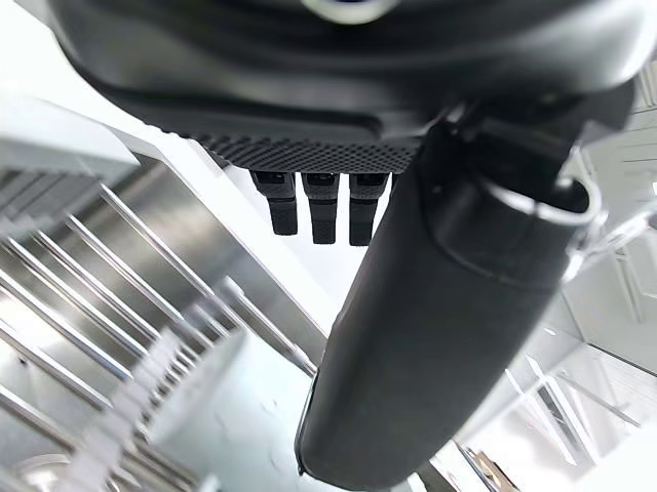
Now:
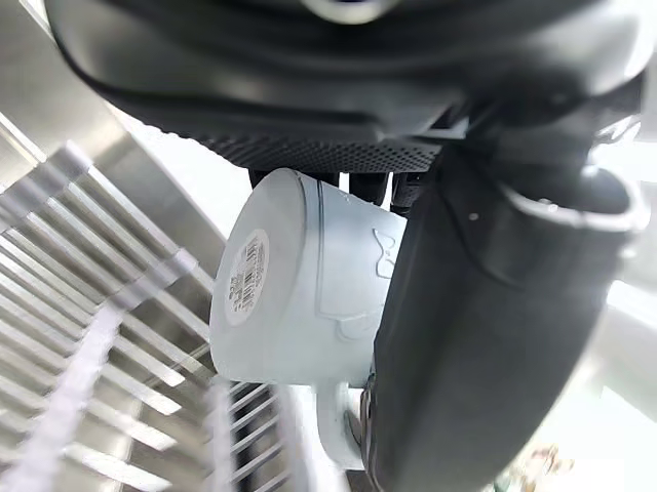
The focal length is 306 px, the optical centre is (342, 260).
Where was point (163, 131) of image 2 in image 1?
on the gripper
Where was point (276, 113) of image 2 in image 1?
on the gripper
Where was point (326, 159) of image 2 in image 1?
on the gripper
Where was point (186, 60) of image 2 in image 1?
on the gripper
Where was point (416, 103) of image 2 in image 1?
on the gripper
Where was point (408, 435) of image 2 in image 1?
on the gripper
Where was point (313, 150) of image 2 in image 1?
on the gripper
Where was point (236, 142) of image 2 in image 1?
on the gripper
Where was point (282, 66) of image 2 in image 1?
on the gripper
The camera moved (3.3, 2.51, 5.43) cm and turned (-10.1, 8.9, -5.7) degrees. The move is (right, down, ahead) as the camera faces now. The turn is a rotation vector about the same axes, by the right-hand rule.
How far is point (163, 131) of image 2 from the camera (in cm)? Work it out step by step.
Match in image 1: it moves with the camera, so can't triangulate
Estimated depth ~ 6.1 cm
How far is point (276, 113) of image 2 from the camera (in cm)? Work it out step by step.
Match in image 1: it moves with the camera, so can't triangulate
Estimated depth ~ 5.0 cm
